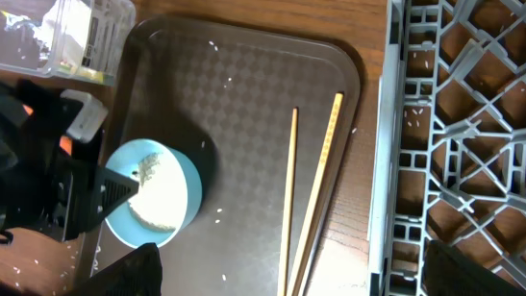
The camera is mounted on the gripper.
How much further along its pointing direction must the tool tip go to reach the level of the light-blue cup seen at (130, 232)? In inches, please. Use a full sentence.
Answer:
Ignoring sideways offset, the light-blue cup seen at (130, 232) is ahead of the fingertips along the gripper's pointing direction by 8.8 in.
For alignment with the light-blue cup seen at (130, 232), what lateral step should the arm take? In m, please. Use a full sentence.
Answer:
Measured sideways from the fingers, the position of the light-blue cup seen at (130, 232) is 0.196 m left.
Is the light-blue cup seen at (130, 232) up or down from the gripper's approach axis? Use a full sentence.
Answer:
To aim directly at the light-blue cup seen at (130, 232), the end effector must shift, in its own frame, down.
